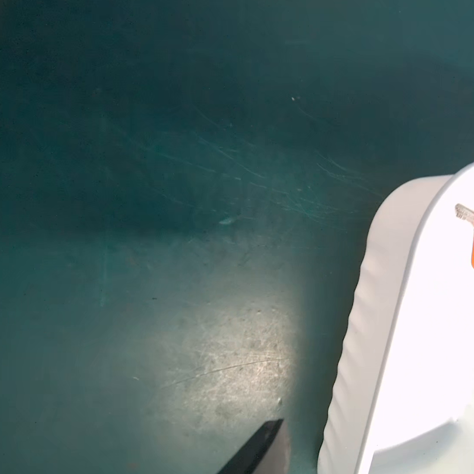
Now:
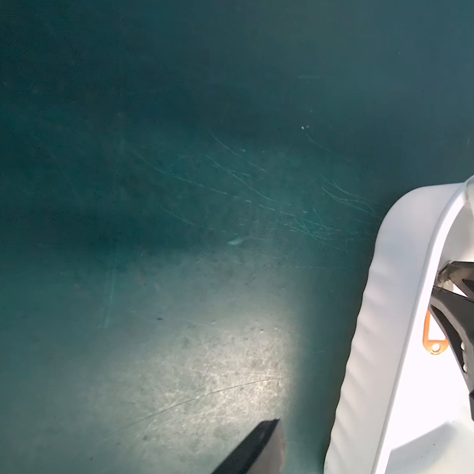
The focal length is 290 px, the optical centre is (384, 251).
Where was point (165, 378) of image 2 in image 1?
[164, 357]
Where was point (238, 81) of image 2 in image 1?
[220, 50]
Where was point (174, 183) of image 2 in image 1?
[159, 161]
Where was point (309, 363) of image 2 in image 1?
[310, 345]
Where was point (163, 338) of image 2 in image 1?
[160, 318]
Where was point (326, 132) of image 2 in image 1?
[318, 104]
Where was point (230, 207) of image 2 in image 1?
[219, 185]
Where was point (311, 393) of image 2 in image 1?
[313, 375]
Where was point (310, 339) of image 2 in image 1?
[310, 322]
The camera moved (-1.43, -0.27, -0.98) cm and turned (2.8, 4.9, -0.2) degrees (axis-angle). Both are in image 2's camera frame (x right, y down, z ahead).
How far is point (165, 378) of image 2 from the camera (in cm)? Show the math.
Match in image 1: (164, 357)
Lens distortion: small, but non-square pixels can throw off triangulation
Estimated depth ≈ 13.9 cm
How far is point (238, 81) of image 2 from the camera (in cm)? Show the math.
Match in image 1: (220, 50)
Lens distortion: small, but non-square pixels can throw off triangulation
Estimated depth ≈ 12.9 cm
